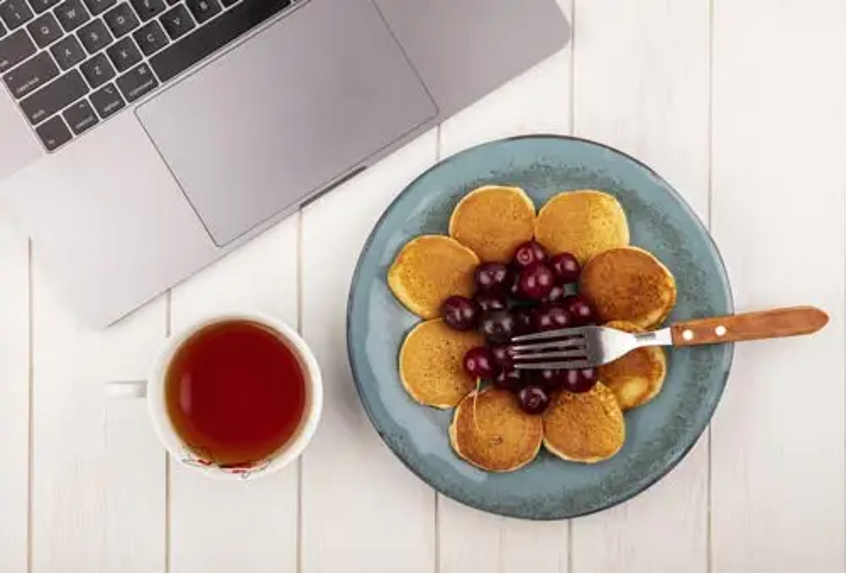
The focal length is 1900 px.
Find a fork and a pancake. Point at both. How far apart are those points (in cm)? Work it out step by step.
Fork: pixel (677, 333), depth ≈ 116.0 cm
Pancake: pixel (628, 286), depth ≈ 116.9 cm
Difference across the image ≈ 4.1 cm
Depth difference = 116.9 - 116.0 = 0.9 cm
Straight-line distance = √(difference across the image² + depth difference²) = √(4.1² + 0.9²) = 4.2 cm
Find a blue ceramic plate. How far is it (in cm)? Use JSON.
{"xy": [642, 426], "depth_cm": 118.2}
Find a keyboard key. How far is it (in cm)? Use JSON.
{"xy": [54, 97], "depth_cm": 116.8}
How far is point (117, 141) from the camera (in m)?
1.18
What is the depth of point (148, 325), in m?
1.21
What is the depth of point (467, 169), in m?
1.18
